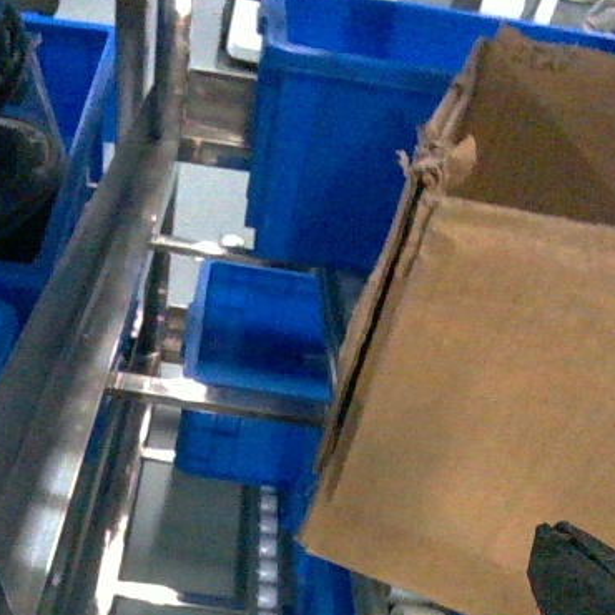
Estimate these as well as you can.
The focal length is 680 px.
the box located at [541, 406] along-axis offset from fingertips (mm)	128
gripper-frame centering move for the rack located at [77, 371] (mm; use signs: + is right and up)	(-99, -152)
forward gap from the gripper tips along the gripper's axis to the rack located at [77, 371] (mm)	343
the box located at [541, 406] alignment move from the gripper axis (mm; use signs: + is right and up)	(109, -52)
